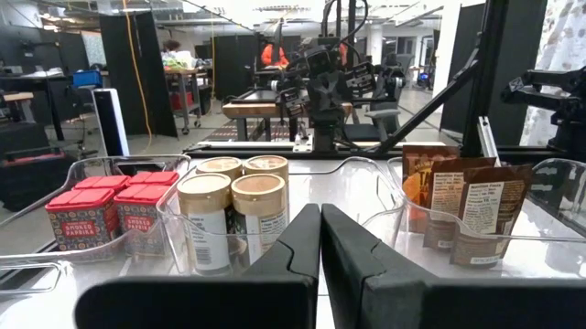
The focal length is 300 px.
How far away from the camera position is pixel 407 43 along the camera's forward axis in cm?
427.4

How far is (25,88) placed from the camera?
3.701 m

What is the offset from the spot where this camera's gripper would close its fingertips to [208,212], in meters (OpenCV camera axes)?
(-0.101, 0.029, 0.202)

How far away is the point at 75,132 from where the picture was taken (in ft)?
14.820

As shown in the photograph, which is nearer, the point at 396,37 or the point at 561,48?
the point at 561,48

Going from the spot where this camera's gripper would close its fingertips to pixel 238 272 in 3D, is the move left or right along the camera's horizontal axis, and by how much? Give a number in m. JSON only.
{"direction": "left", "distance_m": 0.075}

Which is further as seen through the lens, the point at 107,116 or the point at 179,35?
the point at 179,35

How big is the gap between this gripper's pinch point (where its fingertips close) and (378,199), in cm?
45.1

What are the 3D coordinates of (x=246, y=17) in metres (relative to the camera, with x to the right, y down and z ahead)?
(-0.712, -2.215, 4.363)

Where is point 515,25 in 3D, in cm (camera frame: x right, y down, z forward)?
(192.8, -124.3, 255.7)

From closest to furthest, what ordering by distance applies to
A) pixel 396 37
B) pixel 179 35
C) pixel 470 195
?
pixel 470 195, pixel 396 37, pixel 179 35

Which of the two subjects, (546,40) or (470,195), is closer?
(470,195)

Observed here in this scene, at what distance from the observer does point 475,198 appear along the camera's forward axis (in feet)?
1.109

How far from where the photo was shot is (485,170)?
0.327 metres

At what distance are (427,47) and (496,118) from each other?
1828 millimetres

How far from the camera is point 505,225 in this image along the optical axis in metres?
0.353

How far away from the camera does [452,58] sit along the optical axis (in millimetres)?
3744

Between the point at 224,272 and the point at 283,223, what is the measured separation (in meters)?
0.090

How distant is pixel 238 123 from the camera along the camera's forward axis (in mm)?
2026

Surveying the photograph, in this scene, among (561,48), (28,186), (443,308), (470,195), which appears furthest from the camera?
(28,186)

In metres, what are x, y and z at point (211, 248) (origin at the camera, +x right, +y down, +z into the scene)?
(-0.091, 0.089, 0.326)

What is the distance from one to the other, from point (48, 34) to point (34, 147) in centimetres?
252.1

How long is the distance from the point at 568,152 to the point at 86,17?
6.081m

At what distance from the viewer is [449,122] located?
321.9cm

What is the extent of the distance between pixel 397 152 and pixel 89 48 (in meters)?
5.825

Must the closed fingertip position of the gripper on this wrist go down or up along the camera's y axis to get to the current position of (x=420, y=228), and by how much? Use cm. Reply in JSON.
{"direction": "down", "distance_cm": 6.5}

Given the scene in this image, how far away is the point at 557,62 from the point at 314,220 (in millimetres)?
3050
